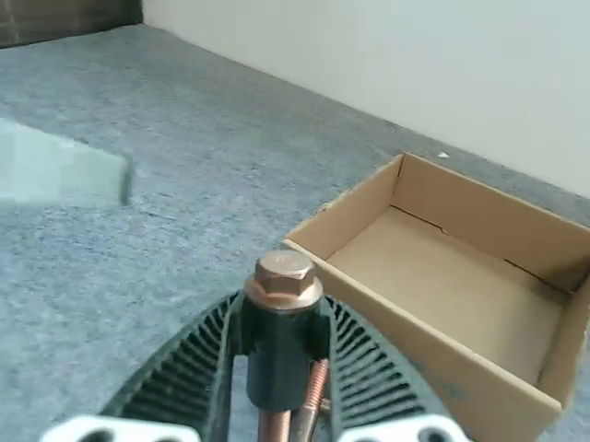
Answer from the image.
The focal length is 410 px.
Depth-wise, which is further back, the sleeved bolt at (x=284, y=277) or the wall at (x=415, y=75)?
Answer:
wall
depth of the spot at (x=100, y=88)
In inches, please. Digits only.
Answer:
19.6
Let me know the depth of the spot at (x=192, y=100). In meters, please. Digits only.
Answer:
0.496
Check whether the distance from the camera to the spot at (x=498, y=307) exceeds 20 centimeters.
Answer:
yep
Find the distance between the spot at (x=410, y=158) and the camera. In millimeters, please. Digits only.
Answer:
332
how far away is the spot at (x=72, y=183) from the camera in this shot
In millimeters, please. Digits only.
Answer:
113
